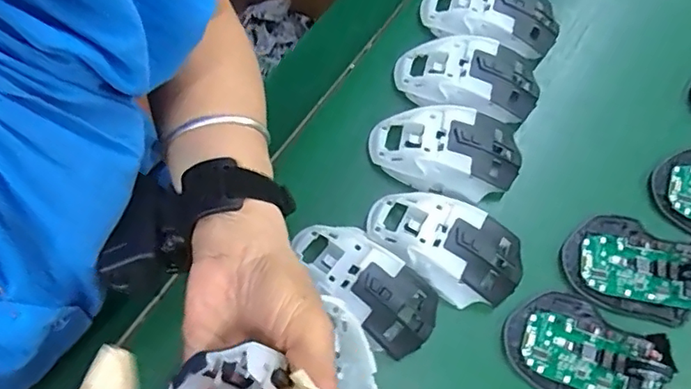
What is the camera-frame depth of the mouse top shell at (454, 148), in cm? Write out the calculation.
Edge pixels: (370, 131), (520, 168)
Real span across the line of sight ≈ 12.0 cm
Span in pixels = √((520 − 370)² + (168 − 131)²) = 154 px
Focal length ≈ 540 px
Depth = focal length × real span ÷ span in pixels = 540 × 12.0 ÷ 154 = 42.1 cm
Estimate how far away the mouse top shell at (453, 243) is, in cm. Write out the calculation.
Edge pixels: (383, 196), (506, 298)
Real span across the line of sight ≈ 11.6 cm
Span in pixels = √((506 − 383)² + (298 − 196)²) = 160 px
Depth = focal length × real span ÷ span in pixels = 540 × 11.6 ÷ 160 = 39.1 cm
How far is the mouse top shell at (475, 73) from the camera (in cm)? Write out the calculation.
Edge pixels: (396, 61), (539, 90)
Real span across the line of sight ≈ 12.0 cm
Span in pixels = √((539 − 396)² + (90 − 61)²) = 146 px
Depth = focal length × real span ÷ span in pixels = 540 × 12.0 ÷ 146 = 44.4 cm
